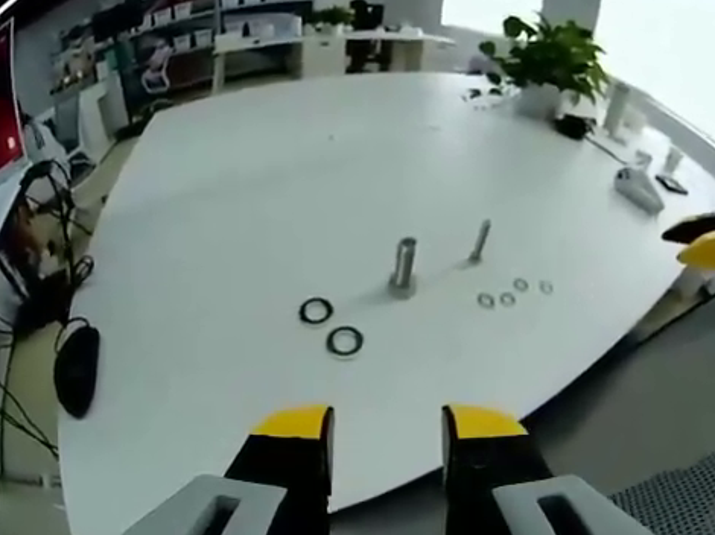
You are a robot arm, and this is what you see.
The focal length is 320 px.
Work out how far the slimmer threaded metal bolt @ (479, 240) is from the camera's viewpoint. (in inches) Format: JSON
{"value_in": 14}

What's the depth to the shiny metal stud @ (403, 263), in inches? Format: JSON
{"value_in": 12}

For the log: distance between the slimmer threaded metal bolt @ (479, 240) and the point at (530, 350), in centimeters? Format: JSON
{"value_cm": 14}

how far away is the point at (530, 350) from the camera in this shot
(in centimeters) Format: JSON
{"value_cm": 29}

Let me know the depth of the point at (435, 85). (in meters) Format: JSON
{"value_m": 0.99}

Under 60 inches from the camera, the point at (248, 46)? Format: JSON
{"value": false}

